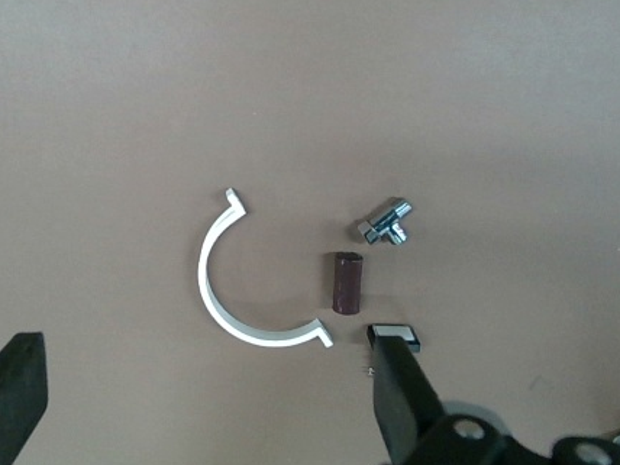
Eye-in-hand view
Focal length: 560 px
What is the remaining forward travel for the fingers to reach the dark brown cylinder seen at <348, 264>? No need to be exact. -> About 41 centimetres.
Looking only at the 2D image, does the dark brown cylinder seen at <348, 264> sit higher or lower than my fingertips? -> The dark brown cylinder seen at <348, 264> is higher in the 2D image.
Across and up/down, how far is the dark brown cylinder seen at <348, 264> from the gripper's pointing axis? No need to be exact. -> It's 12 centimetres right and 9 centimetres down in the gripper's frame.
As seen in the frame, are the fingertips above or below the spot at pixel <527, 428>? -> In the frame, the fingertips are above the spot at pixel <527, 428>.
